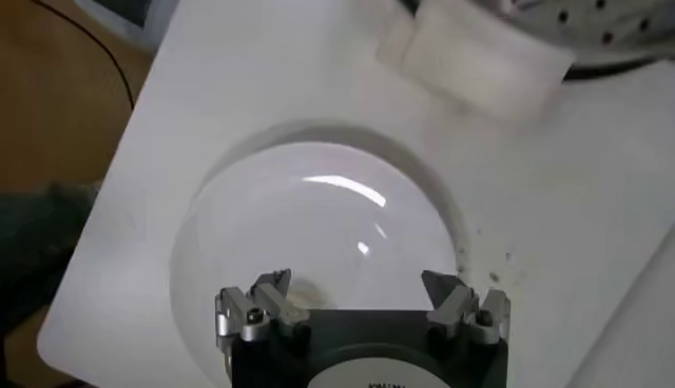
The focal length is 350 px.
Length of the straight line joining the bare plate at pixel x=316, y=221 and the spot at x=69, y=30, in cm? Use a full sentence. The Euclidean distance from the bare plate at pixel x=316, y=221 to the spot at x=69, y=30 measures 115.9 cm.
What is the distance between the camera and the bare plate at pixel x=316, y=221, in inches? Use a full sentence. The range from the camera to the bare plate at pixel x=316, y=221 is 15.1 in.
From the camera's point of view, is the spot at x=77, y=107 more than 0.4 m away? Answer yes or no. yes
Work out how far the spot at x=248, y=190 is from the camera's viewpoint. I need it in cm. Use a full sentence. The spot at x=248, y=190 lies at roughly 36.5 cm from the camera.
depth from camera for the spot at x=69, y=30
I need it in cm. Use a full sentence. The distance between the lens and the spot at x=69, y=30 is 103.6 cm.
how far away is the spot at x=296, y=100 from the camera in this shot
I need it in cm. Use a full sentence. Seen from the camera, the spot at x=296, y=100 lies at a depth of 37.2 cm.
